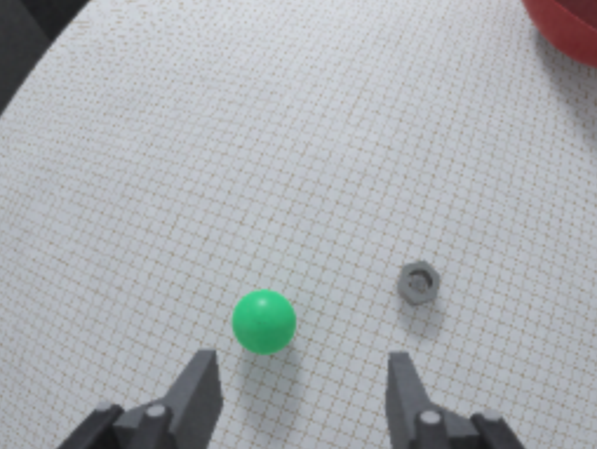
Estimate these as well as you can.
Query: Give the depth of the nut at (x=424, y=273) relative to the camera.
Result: About 10.4 in
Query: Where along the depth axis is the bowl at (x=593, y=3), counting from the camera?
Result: About 13.8 in
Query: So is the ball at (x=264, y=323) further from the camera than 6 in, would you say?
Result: Yes
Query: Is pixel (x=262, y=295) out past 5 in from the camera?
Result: Yes
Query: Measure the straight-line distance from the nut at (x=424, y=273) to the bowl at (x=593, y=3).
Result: About 15.5 in
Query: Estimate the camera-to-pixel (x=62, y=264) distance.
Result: About 11.9 in
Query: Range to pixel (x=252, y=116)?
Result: About 13.1 in
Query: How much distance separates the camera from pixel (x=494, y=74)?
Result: About 13.1 in
